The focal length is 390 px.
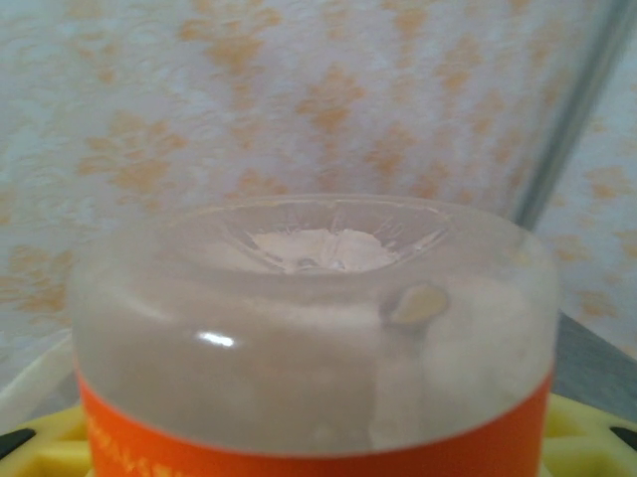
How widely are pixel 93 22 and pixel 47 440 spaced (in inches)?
7.20

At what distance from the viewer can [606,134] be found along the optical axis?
0.512 meters

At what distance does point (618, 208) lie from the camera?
1.751ft

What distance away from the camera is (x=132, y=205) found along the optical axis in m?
0.237

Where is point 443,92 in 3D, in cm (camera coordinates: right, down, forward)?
(11.8, -13.4, 35.4)

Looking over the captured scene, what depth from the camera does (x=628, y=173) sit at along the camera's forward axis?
1.672 ft

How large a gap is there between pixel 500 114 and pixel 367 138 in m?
0.206

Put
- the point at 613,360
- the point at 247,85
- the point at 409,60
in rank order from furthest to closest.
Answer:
1. the point at 613,360
2. the point at 409,60
3. the point at 247,85

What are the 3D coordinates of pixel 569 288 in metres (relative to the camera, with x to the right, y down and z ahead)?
(0.420, 0.081, 0.636)

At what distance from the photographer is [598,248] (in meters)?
0.575

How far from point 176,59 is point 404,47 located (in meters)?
0.176

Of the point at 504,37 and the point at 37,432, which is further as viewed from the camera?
the point at 504,37

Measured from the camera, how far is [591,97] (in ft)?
1.631

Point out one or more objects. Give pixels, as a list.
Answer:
- orange label [317, 466]

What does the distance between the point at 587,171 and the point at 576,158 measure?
2.3cm

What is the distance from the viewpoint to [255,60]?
0.761 feet

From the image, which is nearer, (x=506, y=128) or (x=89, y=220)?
(x=89, y=220)

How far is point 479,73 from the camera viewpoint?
371 mm
